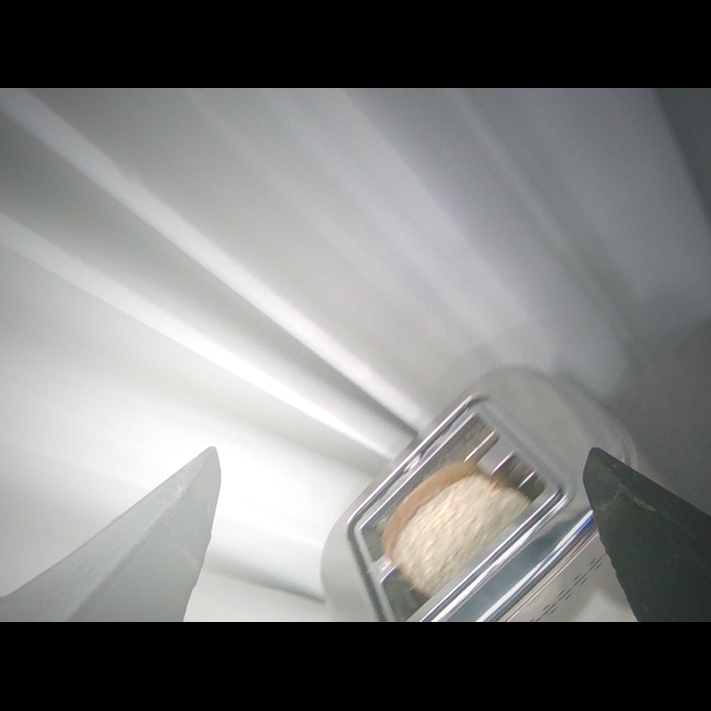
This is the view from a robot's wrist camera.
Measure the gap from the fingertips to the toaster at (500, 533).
approximately 22.4 cm

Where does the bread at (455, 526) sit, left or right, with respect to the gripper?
right

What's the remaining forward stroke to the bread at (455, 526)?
approximately 12.9 cm

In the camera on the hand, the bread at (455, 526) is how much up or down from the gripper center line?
down by 18.1 cm

